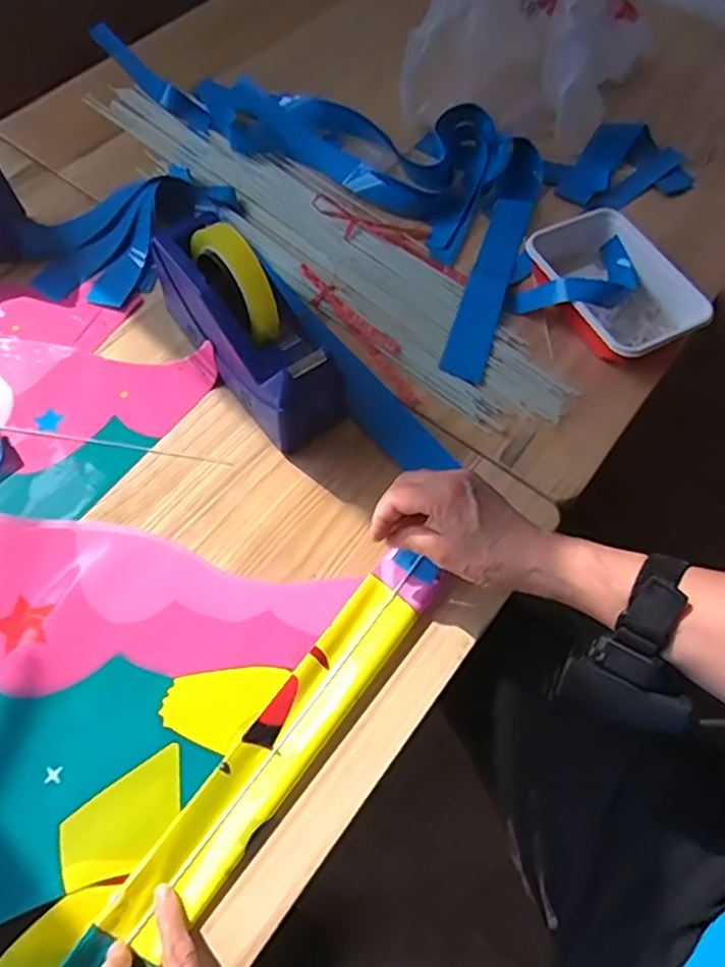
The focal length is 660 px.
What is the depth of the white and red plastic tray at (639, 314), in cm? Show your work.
Opposite edges: (549, 226), (668, 343)
Real span ~ 16.5 cm
Apparent span = sqrt((668 - 549)**2 + (343 - 226)**2) = 167 px
Distance = focal length * real span / apparent span = 660 * 16.5 / 167 = 65.2 cm
